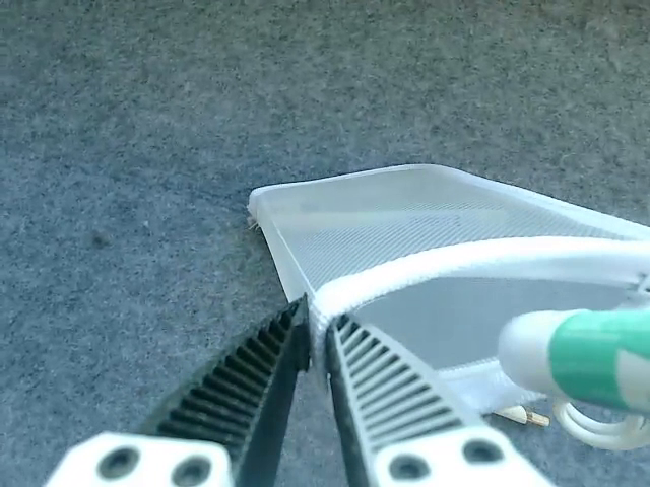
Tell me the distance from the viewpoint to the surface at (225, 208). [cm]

32.2

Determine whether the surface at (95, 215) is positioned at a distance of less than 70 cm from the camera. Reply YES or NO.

YES.

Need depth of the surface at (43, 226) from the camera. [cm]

32.4

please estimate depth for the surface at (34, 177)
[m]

0.337

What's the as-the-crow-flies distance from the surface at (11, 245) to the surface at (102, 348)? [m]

0.104

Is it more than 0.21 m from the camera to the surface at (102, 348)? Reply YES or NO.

YES.

